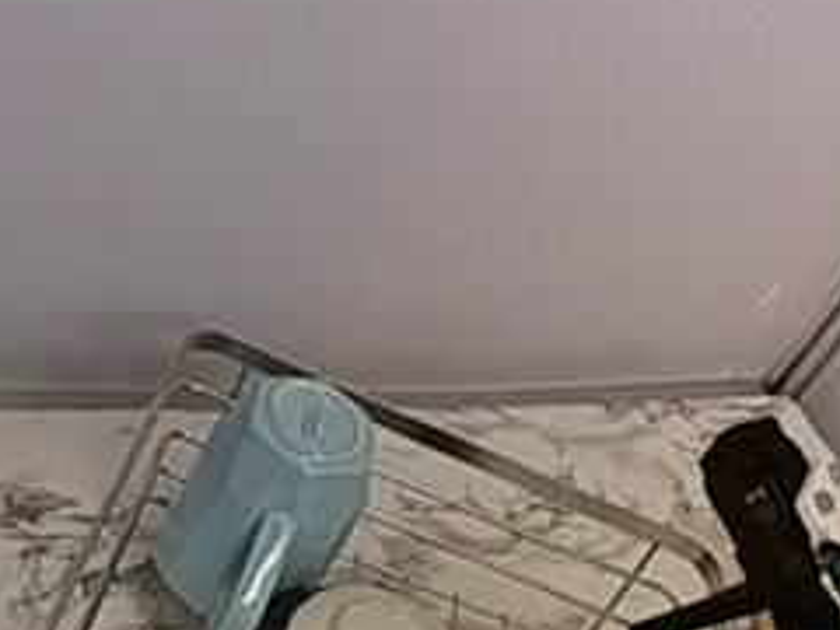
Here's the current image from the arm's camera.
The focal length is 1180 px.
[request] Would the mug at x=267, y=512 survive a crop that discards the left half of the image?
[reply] no
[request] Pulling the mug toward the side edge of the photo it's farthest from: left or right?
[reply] right
